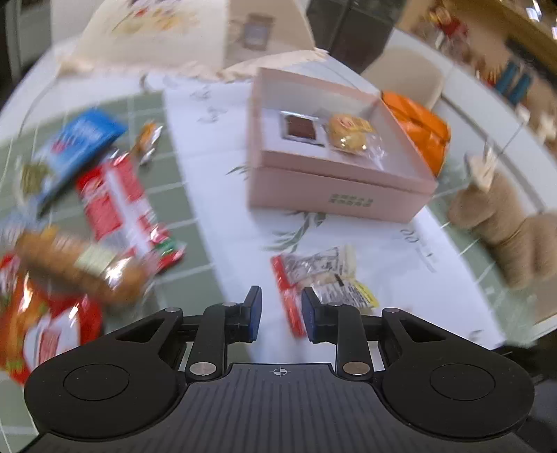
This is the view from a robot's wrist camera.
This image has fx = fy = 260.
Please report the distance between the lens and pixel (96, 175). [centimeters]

20.0 centimeters from the camera.

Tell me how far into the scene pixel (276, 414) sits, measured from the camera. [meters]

It's roughly 0.046 meters from the lens.

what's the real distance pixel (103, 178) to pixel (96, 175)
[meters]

Approximately 0.010 meters.

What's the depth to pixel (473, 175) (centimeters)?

That's 27.0 centimeters.

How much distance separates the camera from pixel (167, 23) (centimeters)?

That's 32.4 centimeters.

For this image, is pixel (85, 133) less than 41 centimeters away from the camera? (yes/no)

Yes

